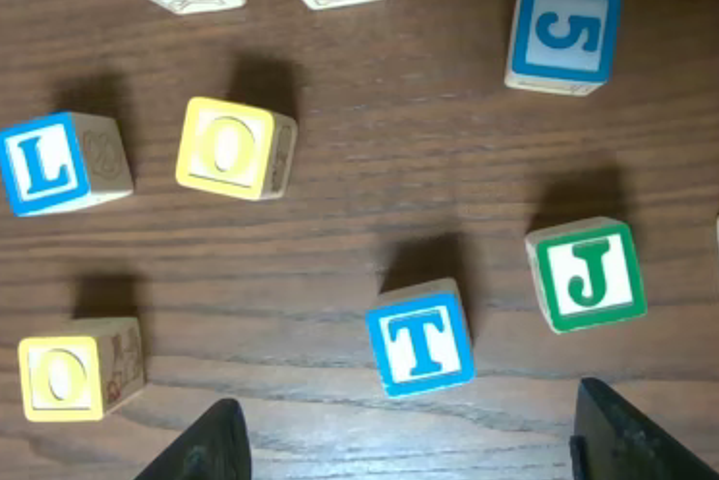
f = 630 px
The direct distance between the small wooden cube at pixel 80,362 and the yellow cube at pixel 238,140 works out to 9.6 cm.
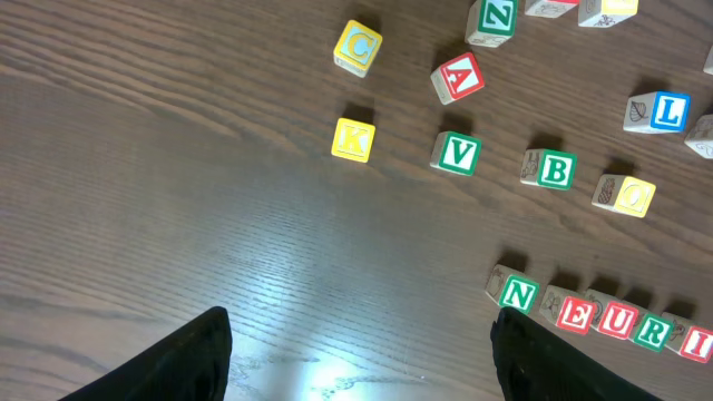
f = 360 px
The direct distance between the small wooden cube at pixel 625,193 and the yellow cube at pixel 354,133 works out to 23.5 cm.
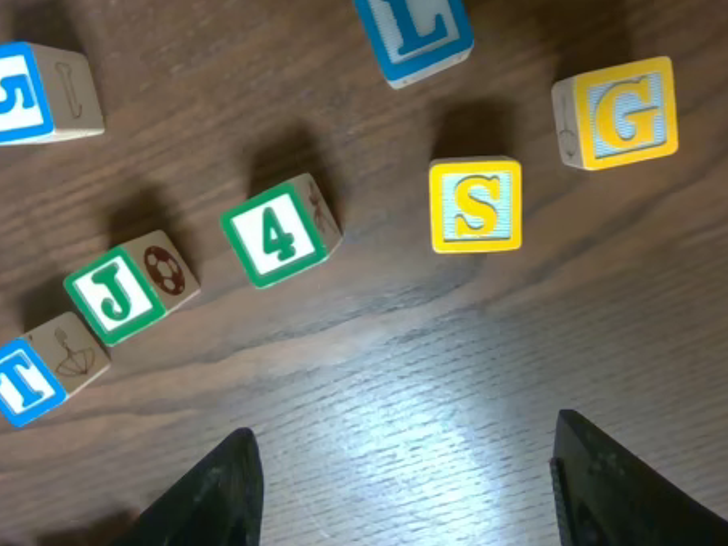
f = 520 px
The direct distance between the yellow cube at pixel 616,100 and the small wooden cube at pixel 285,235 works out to 11.6 cm.
